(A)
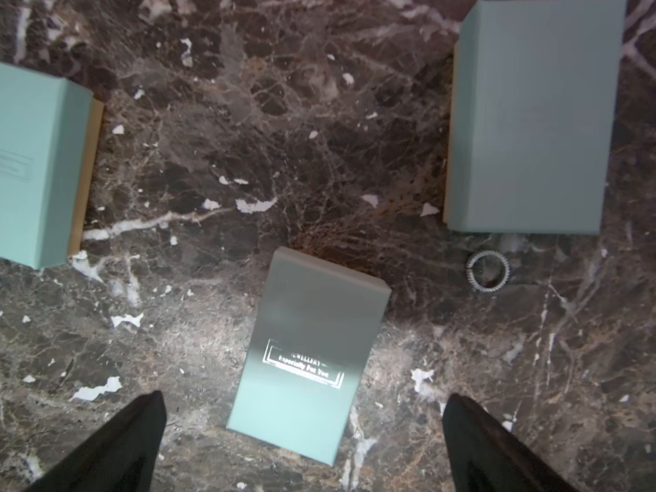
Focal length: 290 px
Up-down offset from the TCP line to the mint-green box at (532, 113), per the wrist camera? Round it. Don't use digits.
Eight centimetres up

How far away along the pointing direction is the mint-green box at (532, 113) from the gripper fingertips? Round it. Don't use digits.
Six centimetres

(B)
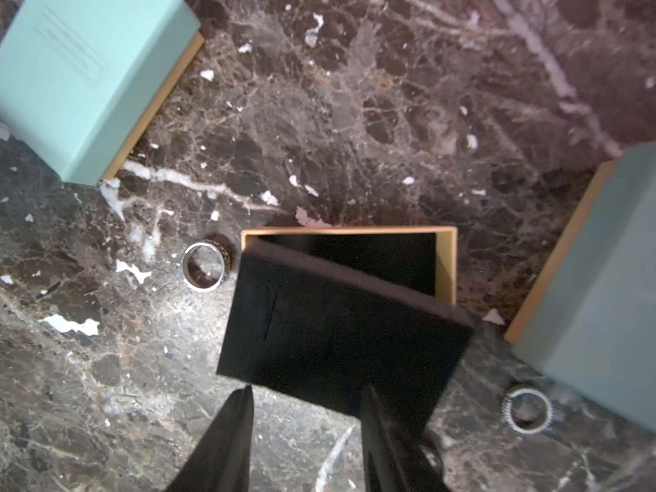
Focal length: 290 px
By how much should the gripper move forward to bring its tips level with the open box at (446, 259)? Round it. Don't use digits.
Three centimetres

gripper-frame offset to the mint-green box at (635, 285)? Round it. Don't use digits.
Eleven centimetres right; three centimetres up; two centimetres forward

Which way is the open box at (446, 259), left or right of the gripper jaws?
Right

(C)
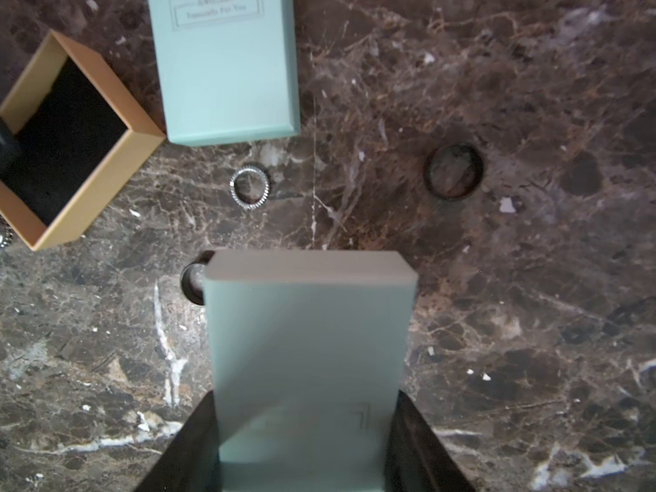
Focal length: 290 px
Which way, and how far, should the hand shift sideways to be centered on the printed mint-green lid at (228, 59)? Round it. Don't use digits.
Three centimetres left

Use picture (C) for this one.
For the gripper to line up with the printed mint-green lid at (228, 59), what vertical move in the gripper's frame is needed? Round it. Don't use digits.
Nine centimetres up

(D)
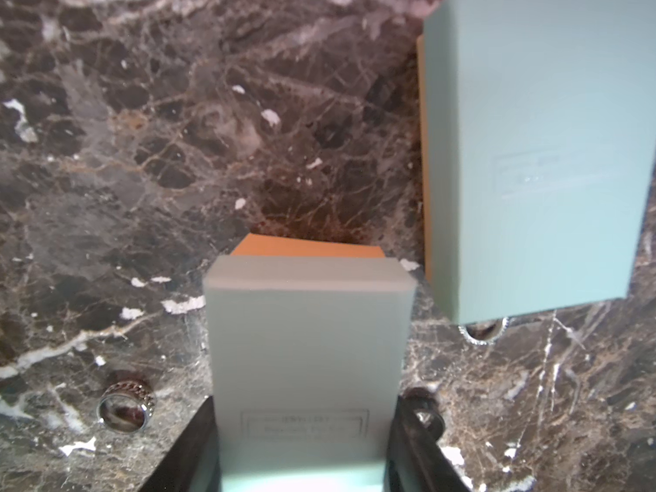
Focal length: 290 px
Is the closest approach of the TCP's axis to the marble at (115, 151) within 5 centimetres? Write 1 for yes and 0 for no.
0

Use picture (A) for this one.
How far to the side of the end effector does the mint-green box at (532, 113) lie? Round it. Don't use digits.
Nine centimetres right

